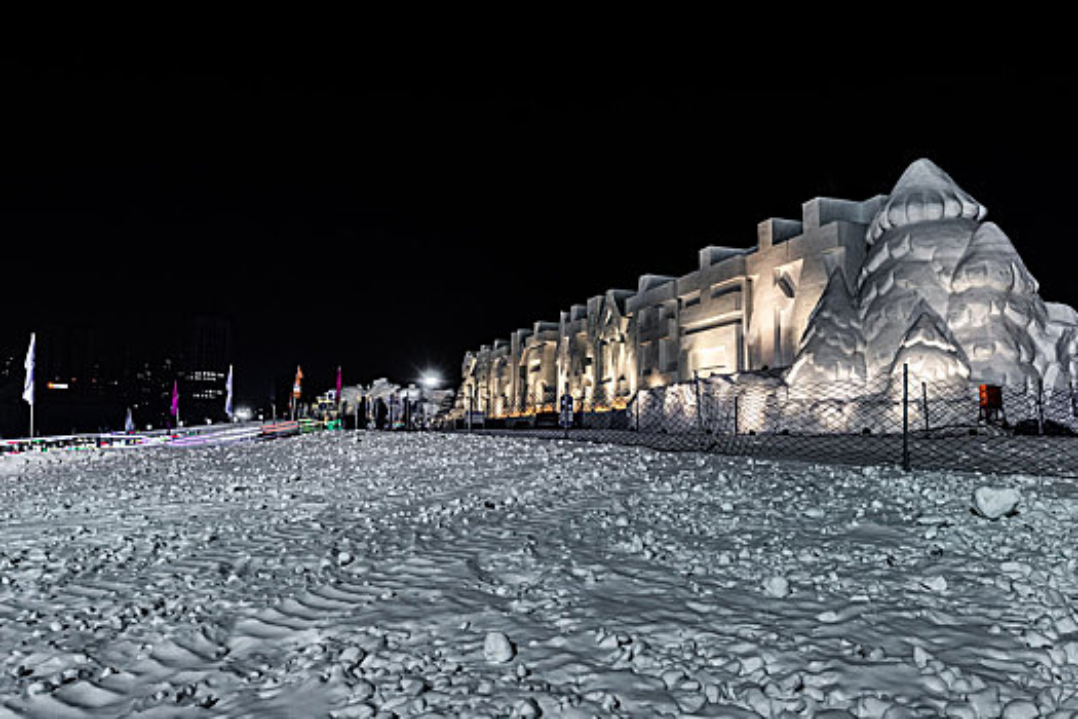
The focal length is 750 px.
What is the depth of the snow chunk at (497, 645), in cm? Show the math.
Endpoints: (482, 647), (516, 647)
Actual span ≈ 24.2 cm
Span in pixels = 516 - 482 = 34 px
Depth = focal length × actual span / span in pixels = 750 × 24.2 / 34 = 533.8 cm
